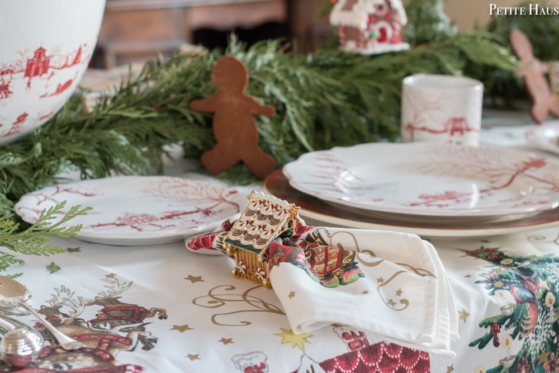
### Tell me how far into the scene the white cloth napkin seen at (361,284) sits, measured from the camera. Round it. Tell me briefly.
It's 56 centimetres away.

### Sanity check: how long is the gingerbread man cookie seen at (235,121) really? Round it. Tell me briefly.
It's about 14 centimetres long.

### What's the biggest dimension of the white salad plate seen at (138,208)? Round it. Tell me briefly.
My estimate is 21 centimetres.

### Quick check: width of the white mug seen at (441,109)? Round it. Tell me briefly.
9 centimetres or so.

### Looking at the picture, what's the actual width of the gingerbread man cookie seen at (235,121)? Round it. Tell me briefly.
The gingerbread man cookie seen at (235,121): about 9 centimetres.

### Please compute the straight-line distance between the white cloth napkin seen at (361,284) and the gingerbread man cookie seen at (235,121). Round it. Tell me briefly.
roughly 36 centimetres

